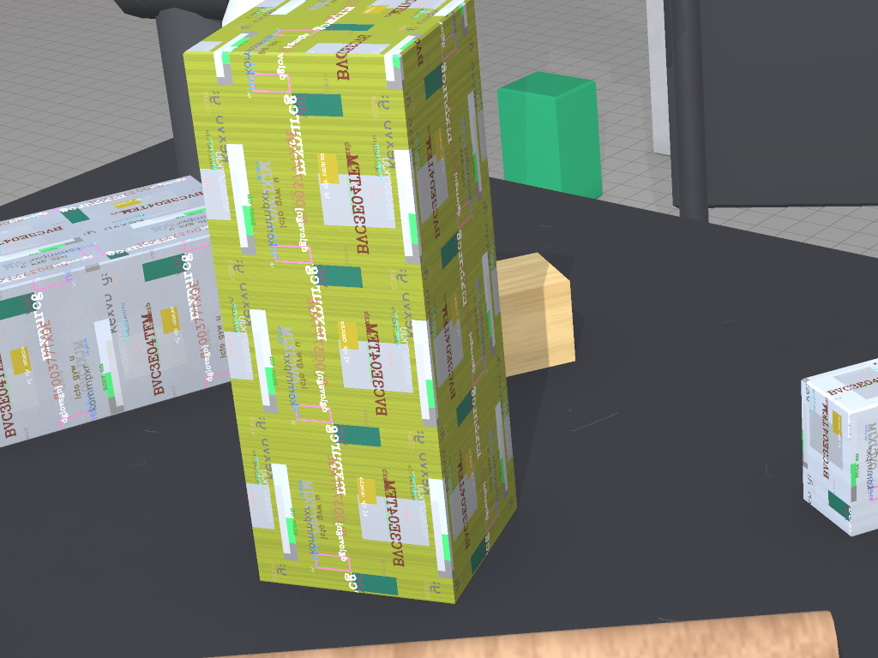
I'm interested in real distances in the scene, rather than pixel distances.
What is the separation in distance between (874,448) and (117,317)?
320 millimetres

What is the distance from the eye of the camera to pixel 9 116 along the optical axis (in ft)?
14.500

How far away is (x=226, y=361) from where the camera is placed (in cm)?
86.4

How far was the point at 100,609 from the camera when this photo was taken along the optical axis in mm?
706

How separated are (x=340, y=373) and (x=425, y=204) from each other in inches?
2.63

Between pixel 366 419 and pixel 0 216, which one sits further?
pixel 0 216

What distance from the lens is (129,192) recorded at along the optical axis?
2.951 feet

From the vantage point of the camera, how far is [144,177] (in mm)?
1129

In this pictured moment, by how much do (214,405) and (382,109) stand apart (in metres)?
0.264

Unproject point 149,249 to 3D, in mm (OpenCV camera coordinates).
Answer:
(-120, -33, 832)

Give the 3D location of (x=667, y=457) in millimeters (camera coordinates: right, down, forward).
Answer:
(87, 49, 770)

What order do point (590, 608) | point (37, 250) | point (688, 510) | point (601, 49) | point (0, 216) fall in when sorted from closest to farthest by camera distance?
point (590, 608) → point (688, 510) → point (37, 250) → point (0, 216) → point (601, 49)

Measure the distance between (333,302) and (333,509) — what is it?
7.8 cm

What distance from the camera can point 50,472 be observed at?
2.645ft

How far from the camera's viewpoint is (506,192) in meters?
1.055

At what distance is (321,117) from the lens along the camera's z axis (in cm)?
62.6

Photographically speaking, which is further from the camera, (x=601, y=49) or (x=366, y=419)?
(x=601, y=49)
